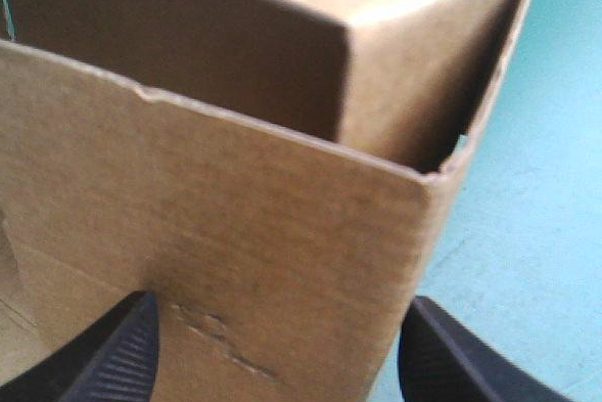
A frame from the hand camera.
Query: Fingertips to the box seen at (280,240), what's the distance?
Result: 0.037m
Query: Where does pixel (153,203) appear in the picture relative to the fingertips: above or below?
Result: above
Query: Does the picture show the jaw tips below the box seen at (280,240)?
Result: yes
